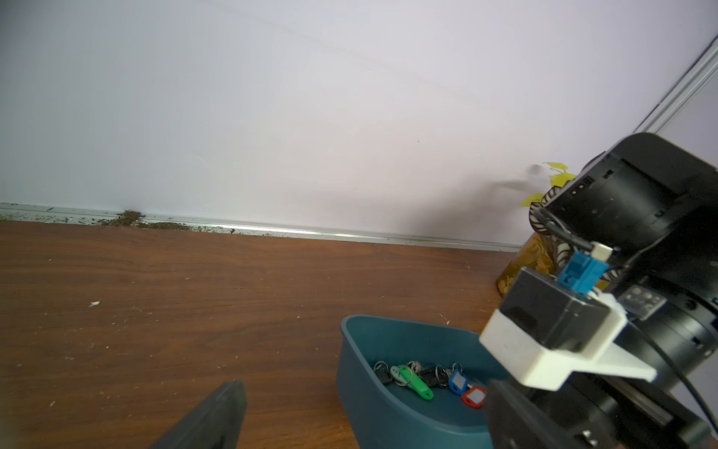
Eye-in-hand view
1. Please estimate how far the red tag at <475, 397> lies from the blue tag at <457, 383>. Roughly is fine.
23 mm
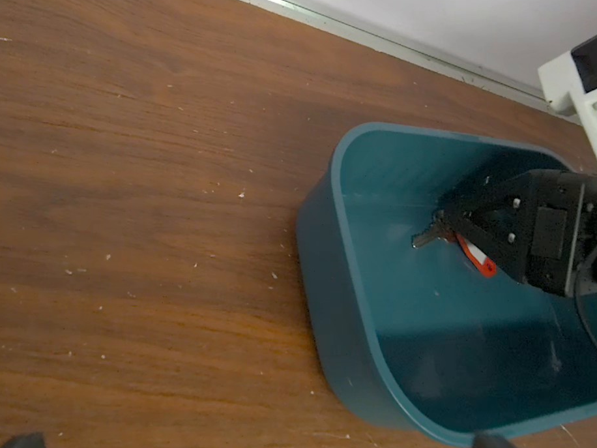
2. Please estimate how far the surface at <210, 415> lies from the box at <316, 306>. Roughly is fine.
77 mm
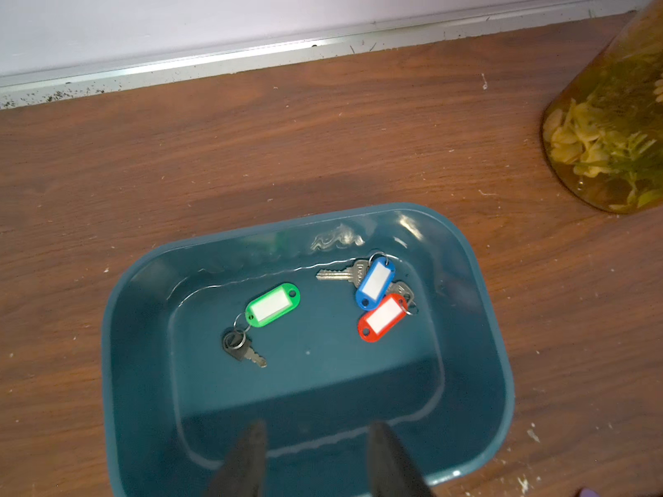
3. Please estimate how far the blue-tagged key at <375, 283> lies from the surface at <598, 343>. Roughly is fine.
222 mm
